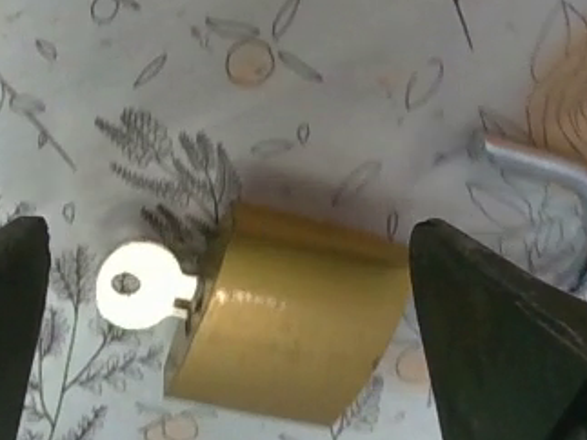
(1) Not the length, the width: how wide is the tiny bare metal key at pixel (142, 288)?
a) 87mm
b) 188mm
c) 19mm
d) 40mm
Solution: c
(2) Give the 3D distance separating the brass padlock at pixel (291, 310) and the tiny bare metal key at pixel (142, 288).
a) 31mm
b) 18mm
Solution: a
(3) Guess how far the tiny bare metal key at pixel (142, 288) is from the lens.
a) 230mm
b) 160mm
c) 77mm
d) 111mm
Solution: b
